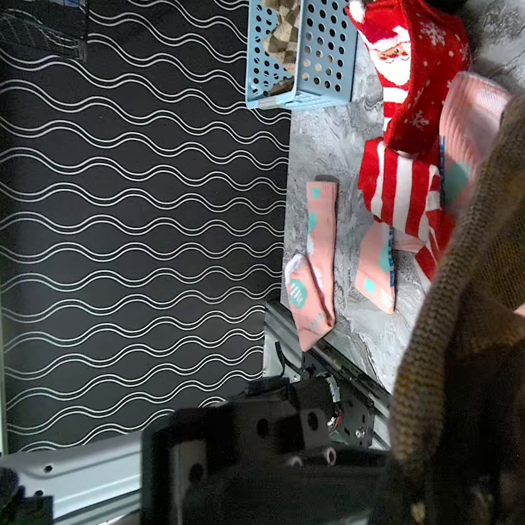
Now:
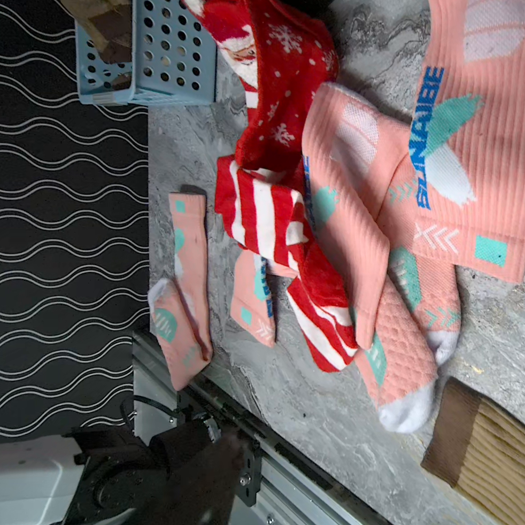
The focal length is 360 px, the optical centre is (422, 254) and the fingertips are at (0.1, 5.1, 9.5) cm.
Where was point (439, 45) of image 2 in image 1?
out of view
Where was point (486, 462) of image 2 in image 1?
out of view
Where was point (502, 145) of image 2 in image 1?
out of view
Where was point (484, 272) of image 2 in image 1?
out of view
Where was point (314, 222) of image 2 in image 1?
[445, 195]
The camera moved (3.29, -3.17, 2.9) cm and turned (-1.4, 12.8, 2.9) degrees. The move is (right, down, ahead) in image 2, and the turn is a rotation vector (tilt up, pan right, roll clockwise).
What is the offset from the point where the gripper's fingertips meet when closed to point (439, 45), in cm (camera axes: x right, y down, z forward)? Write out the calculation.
Same point in image 1: out of view, so can't triangulate
Estimated depth ≈ 23.6 cm
Right of the camera ≈ 1.1 cm
Down from the camera ≈ -12.7 cm
From the fingertips = (right, down, depth) - fingertips = (1.1, -12.7, 23.6) - (0.1, 5.1, 9.5) = (1.0, -17.8, 14.1) cm
Between the fingers? no
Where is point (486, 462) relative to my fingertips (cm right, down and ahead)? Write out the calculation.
Same point in image 1: out of view, so can't triangulate
Estimated depth ≈ 24.2 cm
Right of the camera ≈ 4.3 cm
Down from the camera ≈ 13.1 cm
From the fingertips = (right, down, depth) - fingertips = (4.3, 13.1, 24.2) - (0.1, 5.1, 9.5) = (4.2, 8.0, 14.7) cm
Between the fingers? no
